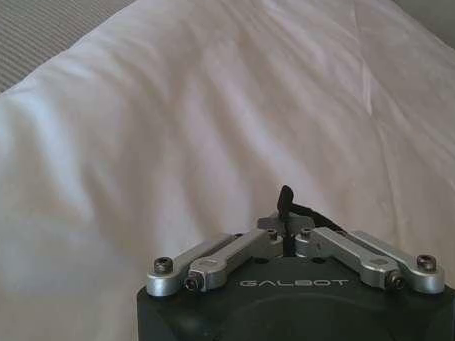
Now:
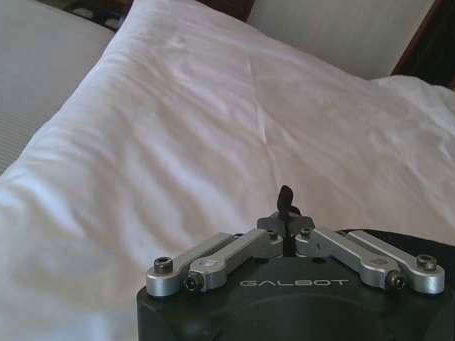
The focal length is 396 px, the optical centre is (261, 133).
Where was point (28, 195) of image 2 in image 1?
[24, 124]
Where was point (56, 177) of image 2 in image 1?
[75, 104]
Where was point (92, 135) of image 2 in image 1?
[145, 53]
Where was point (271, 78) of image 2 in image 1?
[377, 33]
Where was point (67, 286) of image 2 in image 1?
[31, 321]
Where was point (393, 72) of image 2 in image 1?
out of view
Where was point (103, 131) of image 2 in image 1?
[161, 50]
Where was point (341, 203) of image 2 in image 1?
out of view
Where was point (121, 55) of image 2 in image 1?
out of view
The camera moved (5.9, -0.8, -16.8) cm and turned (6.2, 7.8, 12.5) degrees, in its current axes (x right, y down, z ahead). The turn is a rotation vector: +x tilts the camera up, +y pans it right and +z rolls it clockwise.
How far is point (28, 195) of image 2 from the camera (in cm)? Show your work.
Match in image 1: (24, 124)
Lens distortion: small
Corrected for the turn = (24, 124) rotated by (-6.2, -7.8, -12.5) degrees = (-50, 232)
Disparity in x = -50 - 28 = -78 px
Pixels from centre = -50 - 261 = -311 px
Depth = (focal length * move right - pixels from centre * move ahead) / disparity = (396 * 5.9 - (-311) * (-16.8)) / (-78) = (2336.4 - 5224.8) / (-78) = -2888.4 / (-78) = 37.0 cm
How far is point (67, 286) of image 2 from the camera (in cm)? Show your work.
Match in image 1: (31, 321)
Lens distortion: small
Corrected for the turn = (31, 321) rotated by (-6.2, -7.8, -12.5) degrees = (-7, 458)
Disparity in y = 458 - 286 = 172 px
Pixels from centre = 458 - 133 = 325 px
Depth = (focal length * move down - pixels from centre * move ahead) / disparity = (396 * (-0.8) - 325 * (-16.8)) / 172 = (-316.8 - (-5460)) / 172 = 5143.2 / 172 = 29.9 cm
